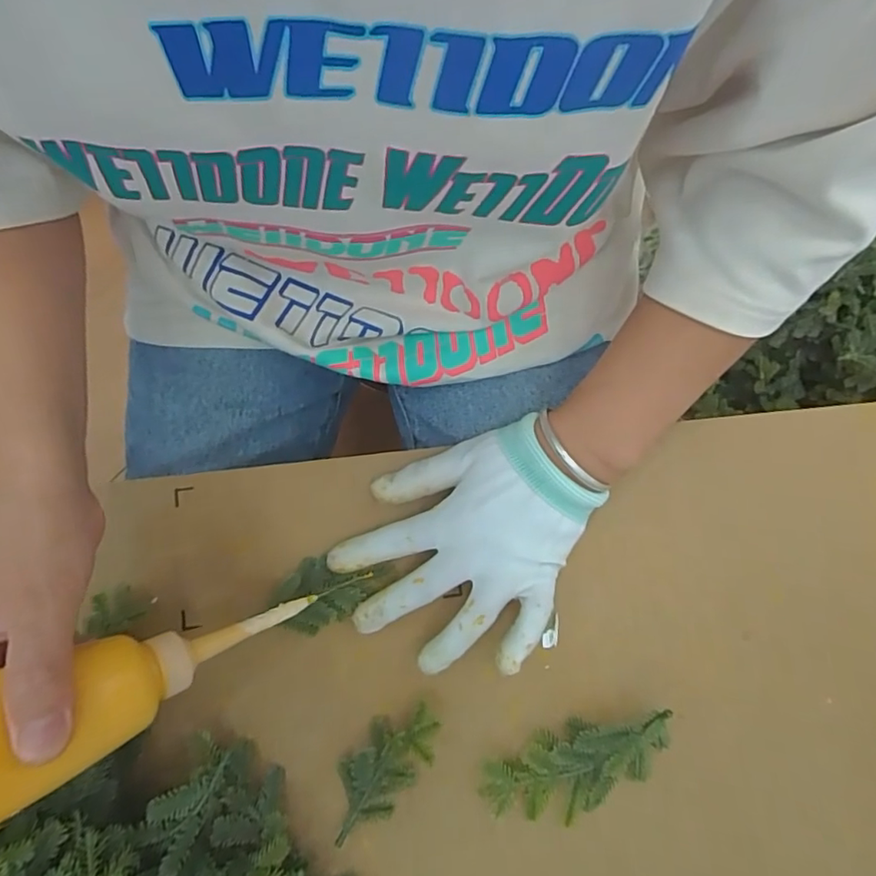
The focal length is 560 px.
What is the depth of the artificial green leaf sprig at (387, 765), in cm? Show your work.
Edge pixels: (435, 717), (335, 844)
Real size: about 9.6 cm
Size in the image = sqrt((435 - 335)^2 + (844 - 717)^2) = 162 px
Distance from the camera = focal length * real size / size in the image = 560 * 9.6 / 162 = 33.2 cm
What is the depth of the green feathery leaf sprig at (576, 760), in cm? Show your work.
Edge pixels: (496, 815), (669, 709)
Real size: about 11.8 cm
Size in the image = sqrt((669 - 496)^2 + (815 - 709)^2) = 203 px
Distance from the camera = focal length * real size / size in the image = 560 * 11.8 / 203 = 32.6 cm
